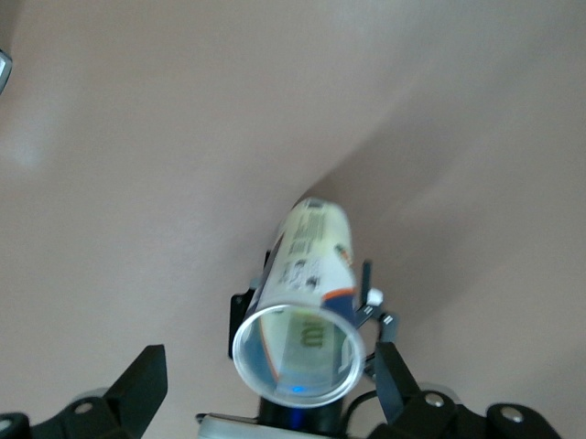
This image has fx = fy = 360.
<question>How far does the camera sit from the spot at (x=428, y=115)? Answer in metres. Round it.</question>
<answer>approximately 0.35 metres</answer>
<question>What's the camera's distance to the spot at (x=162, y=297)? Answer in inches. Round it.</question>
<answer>approximately 18 inches</answer>
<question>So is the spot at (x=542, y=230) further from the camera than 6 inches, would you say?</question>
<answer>yes</answer>
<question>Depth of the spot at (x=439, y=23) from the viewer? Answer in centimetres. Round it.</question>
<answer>approximately 32 centimetres</answer>
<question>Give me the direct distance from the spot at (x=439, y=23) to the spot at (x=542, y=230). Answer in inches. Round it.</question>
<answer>approximately 9 inches</answer>
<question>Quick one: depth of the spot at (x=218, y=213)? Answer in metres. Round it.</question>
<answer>approximately 0.41 metres</answer>
